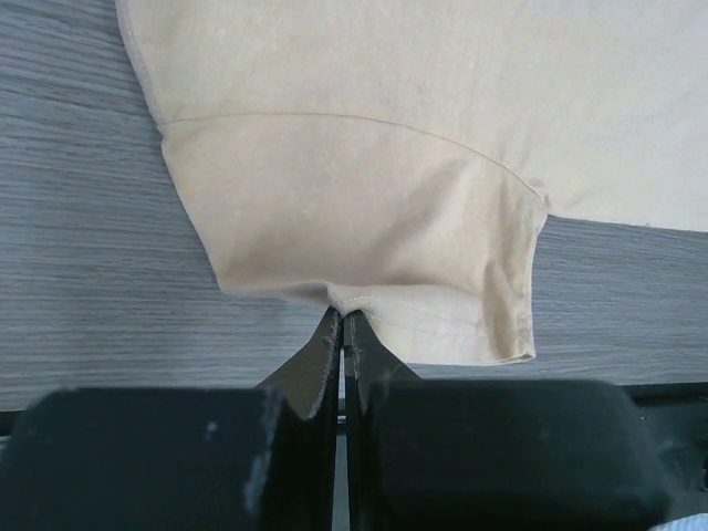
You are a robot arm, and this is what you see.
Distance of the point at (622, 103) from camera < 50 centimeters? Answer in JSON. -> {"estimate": true}
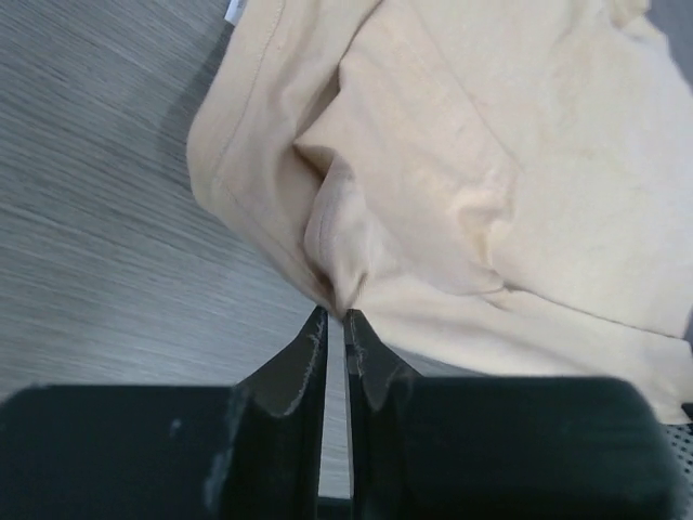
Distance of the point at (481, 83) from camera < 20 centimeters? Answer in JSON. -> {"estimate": false}
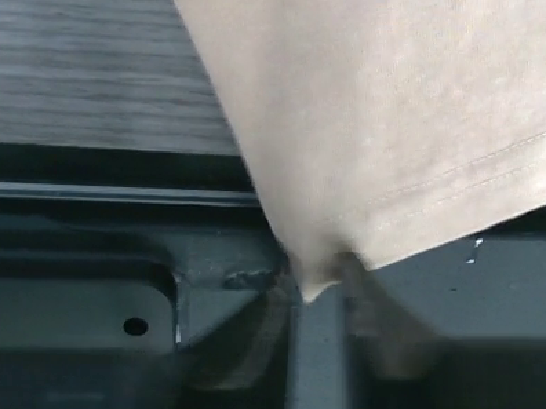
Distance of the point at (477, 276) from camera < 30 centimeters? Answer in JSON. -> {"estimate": true}
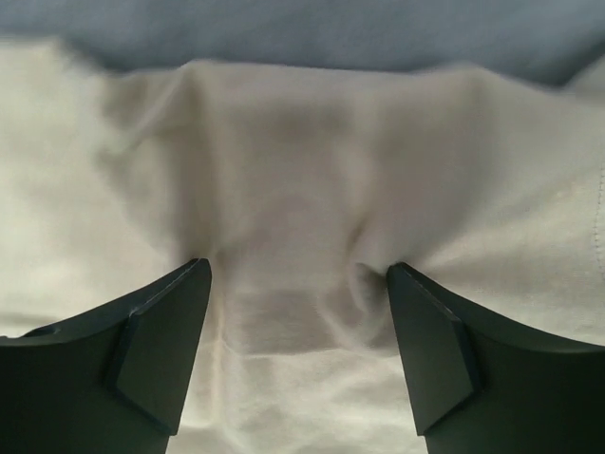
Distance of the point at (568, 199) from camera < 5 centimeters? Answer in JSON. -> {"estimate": false}
